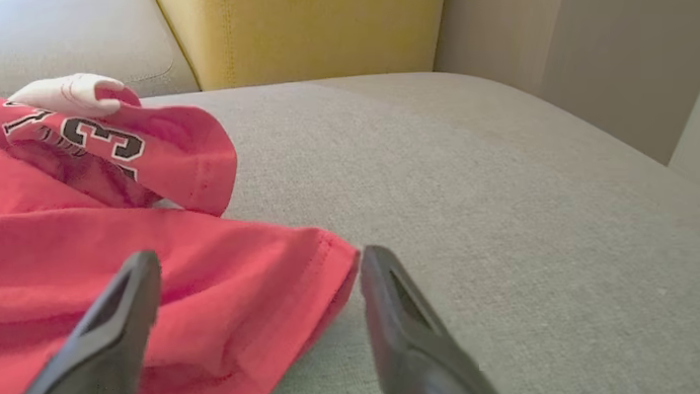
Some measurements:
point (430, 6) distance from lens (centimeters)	66.7
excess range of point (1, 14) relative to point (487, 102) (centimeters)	29.1
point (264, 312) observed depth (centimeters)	18.4
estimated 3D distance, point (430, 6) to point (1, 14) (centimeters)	68.2
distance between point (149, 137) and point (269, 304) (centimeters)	8.3
